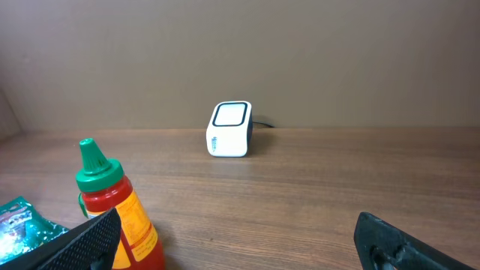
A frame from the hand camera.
Say whether the bottle seen at 112,202 is less than 400 mm from the pincer tips.
a. Yes
b. No
a
